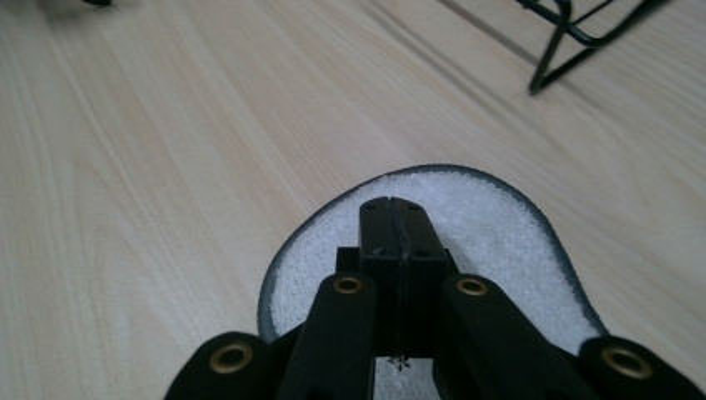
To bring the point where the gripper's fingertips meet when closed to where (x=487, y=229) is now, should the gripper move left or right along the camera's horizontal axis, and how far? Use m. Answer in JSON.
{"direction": "right", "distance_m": 0.033}

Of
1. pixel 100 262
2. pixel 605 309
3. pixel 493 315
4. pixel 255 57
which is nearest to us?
pixel 493 315

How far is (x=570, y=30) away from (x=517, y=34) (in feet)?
0.08

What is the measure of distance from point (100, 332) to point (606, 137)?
0.21 meters

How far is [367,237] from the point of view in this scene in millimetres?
85

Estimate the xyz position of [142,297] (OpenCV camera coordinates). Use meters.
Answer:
(-0.079, 0.037, 0.135)

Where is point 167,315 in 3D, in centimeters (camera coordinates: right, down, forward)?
(-6.7, 4.2, 13.1)

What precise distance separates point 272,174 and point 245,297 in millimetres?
52

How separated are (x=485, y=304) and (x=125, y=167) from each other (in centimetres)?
16.5

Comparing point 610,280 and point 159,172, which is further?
point 159,172

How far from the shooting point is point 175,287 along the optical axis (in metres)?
0.14

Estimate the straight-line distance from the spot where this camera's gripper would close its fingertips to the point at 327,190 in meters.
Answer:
0.04

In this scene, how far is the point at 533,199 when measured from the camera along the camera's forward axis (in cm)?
13.5

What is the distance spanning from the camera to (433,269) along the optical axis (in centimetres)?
7.5

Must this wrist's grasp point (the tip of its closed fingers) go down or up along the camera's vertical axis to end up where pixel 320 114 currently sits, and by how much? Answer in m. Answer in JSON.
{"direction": "up", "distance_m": 0.046}

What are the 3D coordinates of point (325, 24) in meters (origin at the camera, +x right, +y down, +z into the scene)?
(-0.014, -0.094, 0.193)

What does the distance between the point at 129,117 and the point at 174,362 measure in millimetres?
121

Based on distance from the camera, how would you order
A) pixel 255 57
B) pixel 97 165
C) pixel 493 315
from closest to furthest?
pixel 493 315
pixel 97 165
pixel 255 57

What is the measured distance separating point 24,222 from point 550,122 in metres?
0.23

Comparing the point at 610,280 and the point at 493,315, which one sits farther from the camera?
the point at 610,280

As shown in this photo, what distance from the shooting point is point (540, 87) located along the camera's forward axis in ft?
0.51

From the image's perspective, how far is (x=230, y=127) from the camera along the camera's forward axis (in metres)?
0.17

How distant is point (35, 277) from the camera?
0.14 meters

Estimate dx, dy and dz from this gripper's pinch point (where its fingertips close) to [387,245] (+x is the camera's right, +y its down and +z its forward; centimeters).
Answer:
(-0.1, 0.4, -3.1)

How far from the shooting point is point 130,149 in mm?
169

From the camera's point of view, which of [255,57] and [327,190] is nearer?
[327,190]

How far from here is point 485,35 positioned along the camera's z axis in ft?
0.58
